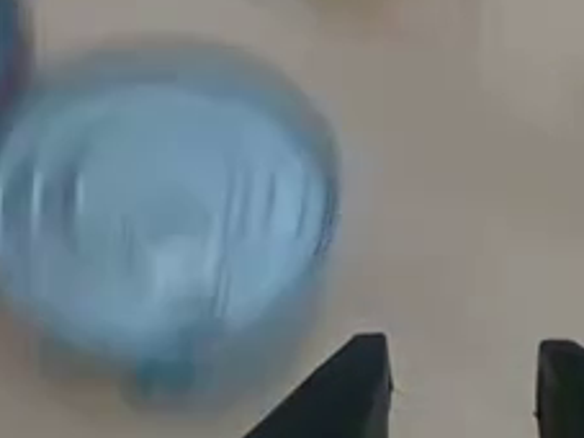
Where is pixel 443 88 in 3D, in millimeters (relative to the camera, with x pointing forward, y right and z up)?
(266, 50, 42)

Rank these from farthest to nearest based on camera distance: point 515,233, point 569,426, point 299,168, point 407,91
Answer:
point 407,91 > point 515,233 > point 299,168 > point 569,426

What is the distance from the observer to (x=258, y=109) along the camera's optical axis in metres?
0.21

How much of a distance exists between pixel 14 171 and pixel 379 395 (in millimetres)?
135

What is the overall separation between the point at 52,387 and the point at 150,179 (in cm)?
5.3

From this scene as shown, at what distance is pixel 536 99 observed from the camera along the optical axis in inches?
18.81

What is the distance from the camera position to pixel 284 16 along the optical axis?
0.28 meters

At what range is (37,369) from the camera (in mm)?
201

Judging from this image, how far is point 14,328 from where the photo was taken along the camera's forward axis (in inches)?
8.15

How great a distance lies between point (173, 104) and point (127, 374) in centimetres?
6.7

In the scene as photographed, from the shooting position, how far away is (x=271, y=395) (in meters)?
0.20

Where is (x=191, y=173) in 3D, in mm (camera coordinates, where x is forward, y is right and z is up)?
(200, -23, 11)

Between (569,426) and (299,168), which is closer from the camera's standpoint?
(569,426)

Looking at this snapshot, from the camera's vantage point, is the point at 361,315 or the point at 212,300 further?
the point at 361,315

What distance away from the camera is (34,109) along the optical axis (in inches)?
8.13

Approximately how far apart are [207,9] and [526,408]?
0.16 m

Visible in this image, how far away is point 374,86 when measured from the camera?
264mm

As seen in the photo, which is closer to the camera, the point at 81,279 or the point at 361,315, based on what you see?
the point at 81,279

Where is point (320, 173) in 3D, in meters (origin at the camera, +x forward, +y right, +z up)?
(0.202, 0.007, 0.011)

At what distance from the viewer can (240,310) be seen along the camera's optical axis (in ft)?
0.59

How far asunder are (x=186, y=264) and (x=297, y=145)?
0.04 m

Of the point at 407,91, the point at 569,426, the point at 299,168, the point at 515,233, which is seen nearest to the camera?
the point at 569,426
